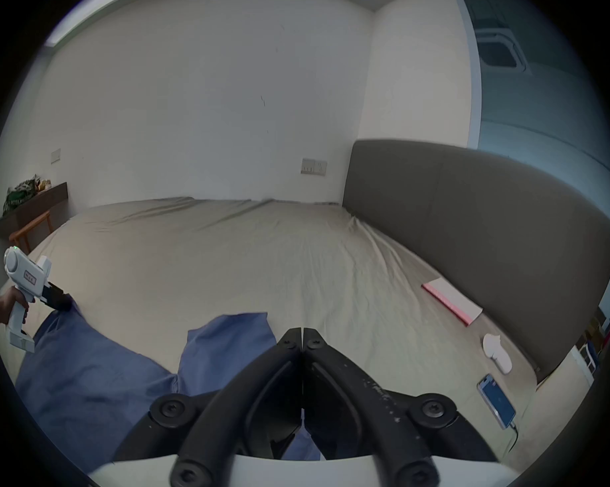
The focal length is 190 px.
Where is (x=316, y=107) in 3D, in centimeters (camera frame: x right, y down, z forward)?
(7.1, -88.4, 101.6)

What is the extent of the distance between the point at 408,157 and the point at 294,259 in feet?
2.247

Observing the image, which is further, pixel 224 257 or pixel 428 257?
pixel 428 257

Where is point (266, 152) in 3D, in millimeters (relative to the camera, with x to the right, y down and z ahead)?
(-242, -571, 1072)

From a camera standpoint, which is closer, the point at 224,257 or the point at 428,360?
the point at 428,360

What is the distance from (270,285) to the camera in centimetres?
45.3

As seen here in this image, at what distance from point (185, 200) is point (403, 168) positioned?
3.955ft

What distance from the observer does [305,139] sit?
3.619ft

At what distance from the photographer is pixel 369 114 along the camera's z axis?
1.031 meters

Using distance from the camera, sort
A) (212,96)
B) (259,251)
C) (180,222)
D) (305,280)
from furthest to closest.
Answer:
(212,96) → (180,222) → (259,251) → (305,280)

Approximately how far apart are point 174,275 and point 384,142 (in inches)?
43.15

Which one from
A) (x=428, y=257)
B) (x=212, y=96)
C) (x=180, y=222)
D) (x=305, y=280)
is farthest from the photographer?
(x=212, y=96)

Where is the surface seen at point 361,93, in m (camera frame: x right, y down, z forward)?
(0.395, -1.071, 1.028)

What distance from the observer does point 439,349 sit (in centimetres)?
30.8

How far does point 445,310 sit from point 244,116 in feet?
4.356

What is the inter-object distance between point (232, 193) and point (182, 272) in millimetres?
812

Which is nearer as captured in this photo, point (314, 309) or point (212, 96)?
point (314, 309)

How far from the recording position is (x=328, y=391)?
0.199ft

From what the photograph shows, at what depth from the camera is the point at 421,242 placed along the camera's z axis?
684 millimetres

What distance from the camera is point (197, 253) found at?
1.724 ft

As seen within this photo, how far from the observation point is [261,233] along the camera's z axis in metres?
0.722

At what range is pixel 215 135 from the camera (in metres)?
0.927

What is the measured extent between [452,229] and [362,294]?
0.428 m
